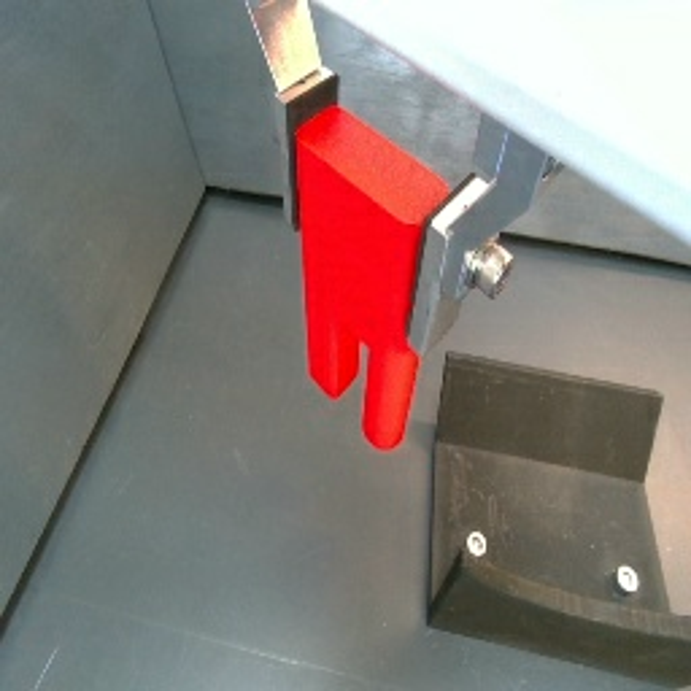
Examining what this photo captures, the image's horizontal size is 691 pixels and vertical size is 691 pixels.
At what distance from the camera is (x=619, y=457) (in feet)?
0.785

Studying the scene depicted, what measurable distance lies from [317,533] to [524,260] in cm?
22.8

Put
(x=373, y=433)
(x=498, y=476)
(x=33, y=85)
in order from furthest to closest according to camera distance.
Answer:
(x=33, y=85), (x=498, y=476), (x=373, y=433)

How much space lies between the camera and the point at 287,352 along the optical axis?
0.293 meters

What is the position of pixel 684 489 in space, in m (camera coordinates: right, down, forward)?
(0.203, 0.062, 0.245)

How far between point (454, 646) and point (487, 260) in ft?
0.534

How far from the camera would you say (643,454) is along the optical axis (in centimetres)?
23.7

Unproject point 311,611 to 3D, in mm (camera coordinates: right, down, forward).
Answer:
(-13, 102, 217)

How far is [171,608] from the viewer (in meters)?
0.217

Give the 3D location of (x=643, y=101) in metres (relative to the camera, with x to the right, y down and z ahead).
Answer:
(0.043, -0.026, 0.059)

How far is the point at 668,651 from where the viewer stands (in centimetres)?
16.9

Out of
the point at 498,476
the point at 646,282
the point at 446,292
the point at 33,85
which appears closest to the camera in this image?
the point at 446,292

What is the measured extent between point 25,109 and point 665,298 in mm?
453

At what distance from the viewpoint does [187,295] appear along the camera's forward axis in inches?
12.51

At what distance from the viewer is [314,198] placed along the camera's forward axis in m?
0.147

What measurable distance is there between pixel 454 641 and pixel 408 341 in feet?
0.441

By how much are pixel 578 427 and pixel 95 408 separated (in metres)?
0.289

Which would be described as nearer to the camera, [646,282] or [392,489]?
[392,489]

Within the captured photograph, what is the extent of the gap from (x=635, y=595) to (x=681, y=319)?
174 millimetres

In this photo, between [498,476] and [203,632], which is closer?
[203,632]

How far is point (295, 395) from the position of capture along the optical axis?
0.908 feet

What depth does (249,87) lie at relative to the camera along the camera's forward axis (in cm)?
34.9

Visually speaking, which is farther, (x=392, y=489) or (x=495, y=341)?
(x=495, y=341)
